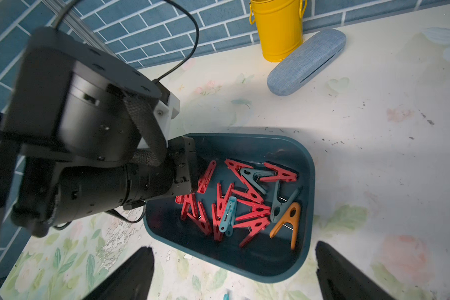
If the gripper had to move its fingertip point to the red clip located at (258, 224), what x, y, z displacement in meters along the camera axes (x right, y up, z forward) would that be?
(0.043, -0.047, 0.161)
